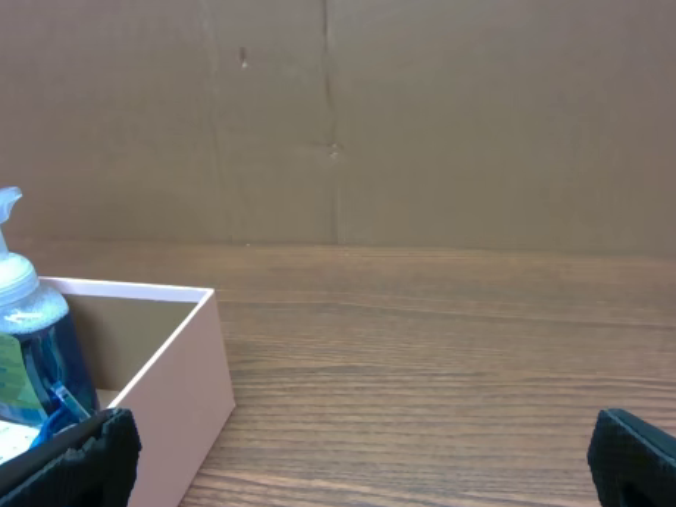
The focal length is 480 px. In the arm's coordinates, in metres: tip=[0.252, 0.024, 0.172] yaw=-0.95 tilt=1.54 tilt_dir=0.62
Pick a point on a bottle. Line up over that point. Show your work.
Bottle: pixel (8, 331)
Where the gripper would land: below the image
Gap right in the image: about -0.224 m
Gap up in the image: about 0.179 m
Image right, in the arm's axes = (cos(yaw), sin(yaw)) = (cos(-0.95), sin(-0.95)) = (0.582, -0.813)
Image up, in the arm's axes = (-sin(yaw), cos(yaw)) = (0.813, 0.582)
Move = gap right * image right + gap up * image up = -0.224 * (0.582, -0.813) + 0.179 * (0.813, 0.582) = (0.015, 0.286) m
New position = tip + move = (0.252, 0.024) + (0.015, 0.286) = (0.267, 0.310) m
Distance to move = sqrt(0.015^2 + 0.286^2) = 0.286 m
Lined up already (within 0.02 m)? 0.286 >= 0.02, so no
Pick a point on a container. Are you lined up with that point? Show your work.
Container: pixel (180, 396)
Where the gripper would land: below the image
Gap right in the image: about -0.108 m
Gap up in the image: about 0.148 m
Image right, in the arm's axes = (cos(yaw), sin(yaw)) = (cos(-0.95), sin(-0.95)) = (0.582, -0.813)
Image up, in the arm's axes = (-sin(yaw), cos(yaw)) = (0.813, 0.582)
Move = gap right * image right + gap up * image up = -0.108 * (0.582, -0.813) + 0.148 * (0.813, 0.582) = (0.057, 0.174) m
New position = tip + move = (0.252, 0.024) + (0.057, 0.174) = (0.309, 0.198) m
Distance to move = sqrt(0.057^2 + 0.174^2) = 0.183 m
Lined up (within 0.02 m)? 0.183 >= 0.02, so no
